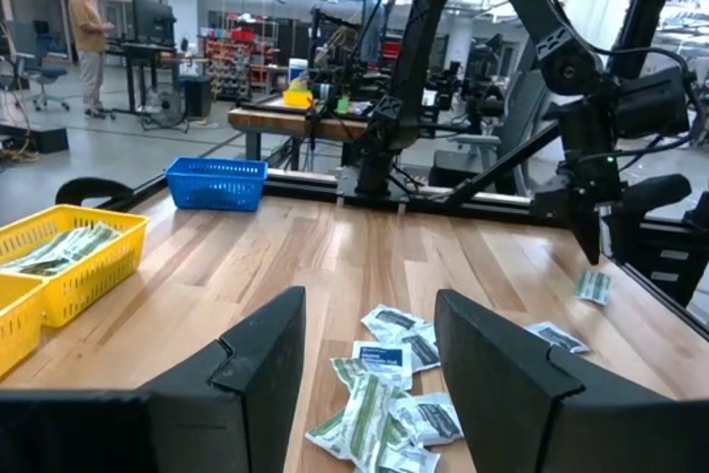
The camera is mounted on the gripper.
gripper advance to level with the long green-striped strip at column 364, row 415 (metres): 0.148
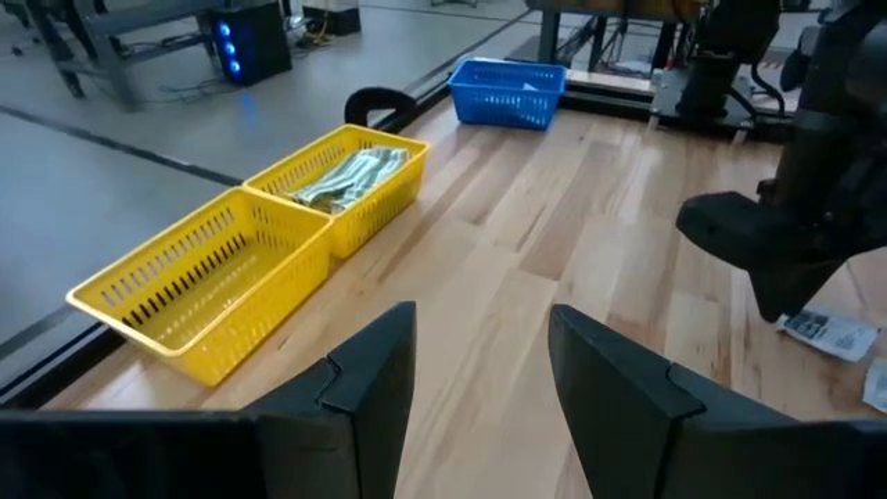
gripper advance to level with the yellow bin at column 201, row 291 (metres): 0.243
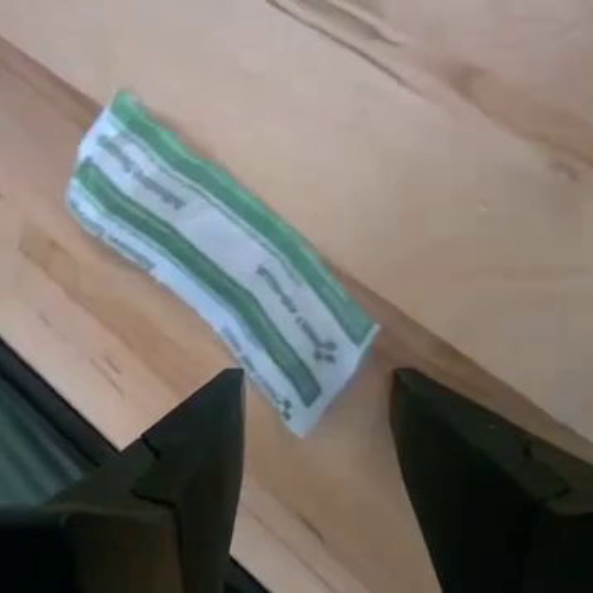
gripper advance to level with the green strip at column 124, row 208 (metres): 0.033
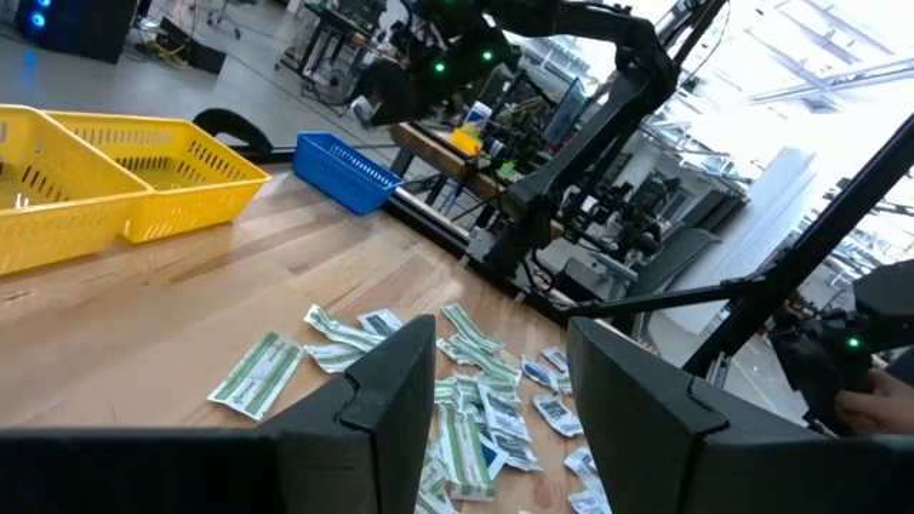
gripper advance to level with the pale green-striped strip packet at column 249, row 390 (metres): 0.158
